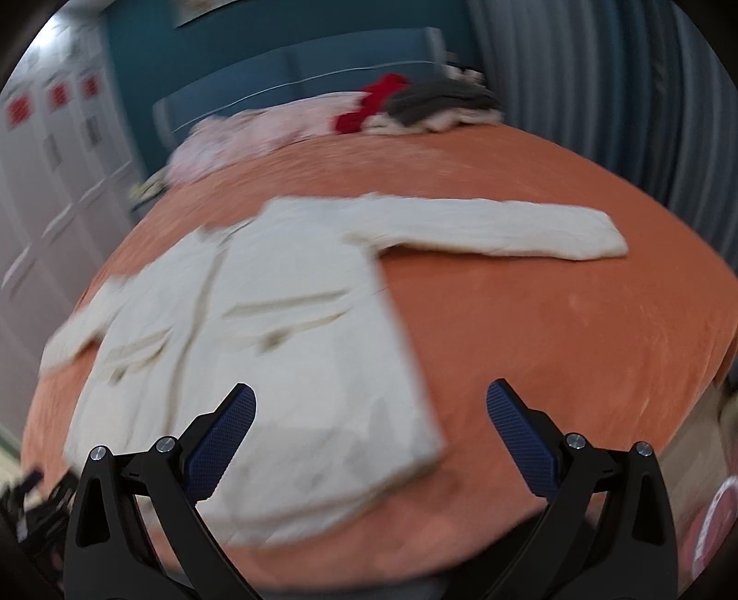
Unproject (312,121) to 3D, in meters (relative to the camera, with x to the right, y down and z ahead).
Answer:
(-0.269, -0.879, 1.184)

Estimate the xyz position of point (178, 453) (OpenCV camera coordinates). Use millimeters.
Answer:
(-57, 46, 62)

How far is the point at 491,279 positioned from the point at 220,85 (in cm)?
193.1

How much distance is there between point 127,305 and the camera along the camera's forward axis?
0.412 meters

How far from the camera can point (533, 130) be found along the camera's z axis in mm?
1276

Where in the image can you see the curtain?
(622, 83)

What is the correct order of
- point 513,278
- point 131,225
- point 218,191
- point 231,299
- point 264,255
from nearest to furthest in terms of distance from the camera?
point 513,278
point 231,299
point 264,255
point 218,191
point 131,225

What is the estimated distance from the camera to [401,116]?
0.901m

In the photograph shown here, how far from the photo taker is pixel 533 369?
232mm

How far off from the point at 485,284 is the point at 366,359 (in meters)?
0.175

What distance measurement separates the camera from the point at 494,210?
423 millimetres

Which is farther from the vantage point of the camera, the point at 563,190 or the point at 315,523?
the point at 563,190

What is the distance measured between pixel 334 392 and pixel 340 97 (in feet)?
4.923

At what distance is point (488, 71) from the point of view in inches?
55.17

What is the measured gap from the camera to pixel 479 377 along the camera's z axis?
0.240 m

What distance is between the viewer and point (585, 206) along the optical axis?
431 millimetres

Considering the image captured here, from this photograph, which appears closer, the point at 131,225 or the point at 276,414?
the point at 276,414

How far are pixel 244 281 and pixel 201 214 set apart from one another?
532mm
